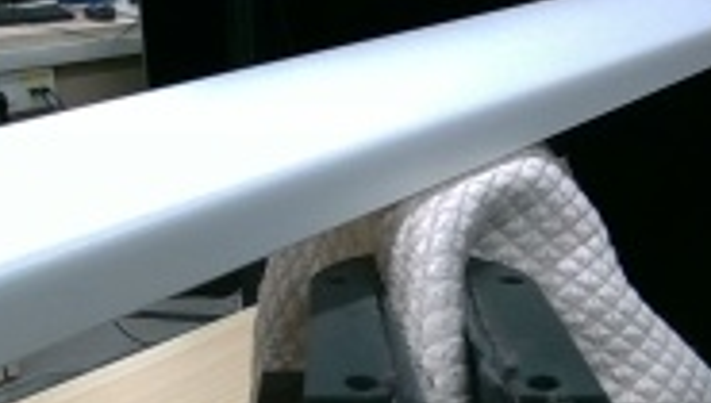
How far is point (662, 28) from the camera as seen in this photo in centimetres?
15.2

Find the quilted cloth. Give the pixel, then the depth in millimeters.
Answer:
(593, 293), 116 millimeters

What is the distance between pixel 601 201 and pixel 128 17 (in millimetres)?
1168

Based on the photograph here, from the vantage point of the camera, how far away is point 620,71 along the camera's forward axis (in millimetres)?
130

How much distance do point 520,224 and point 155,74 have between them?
5.074 feet

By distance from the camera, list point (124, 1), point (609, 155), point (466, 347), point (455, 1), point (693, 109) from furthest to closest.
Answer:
point (124, 1)
point (455, 1)
point (609, 155)
point (693, 109)
point (466, 347)

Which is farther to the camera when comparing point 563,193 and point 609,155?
point 609,155

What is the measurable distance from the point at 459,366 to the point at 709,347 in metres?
1.218

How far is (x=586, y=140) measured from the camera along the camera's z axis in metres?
1.248

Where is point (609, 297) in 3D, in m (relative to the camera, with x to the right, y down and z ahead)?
(0.036, 0.014, 0.117)

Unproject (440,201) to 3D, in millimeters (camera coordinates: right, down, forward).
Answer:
(10, 0, 103)

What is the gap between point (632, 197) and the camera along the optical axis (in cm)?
121.5

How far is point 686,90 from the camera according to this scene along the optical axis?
113.4 cm

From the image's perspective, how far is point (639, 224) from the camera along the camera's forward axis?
121.8 centimetres

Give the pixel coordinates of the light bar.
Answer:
[113, 213]

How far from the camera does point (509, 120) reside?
0.107 meters

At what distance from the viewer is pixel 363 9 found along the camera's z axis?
58.26 inches

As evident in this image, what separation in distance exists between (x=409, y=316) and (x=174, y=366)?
58.5 centimetres

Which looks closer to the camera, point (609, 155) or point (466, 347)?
point (466, 347)
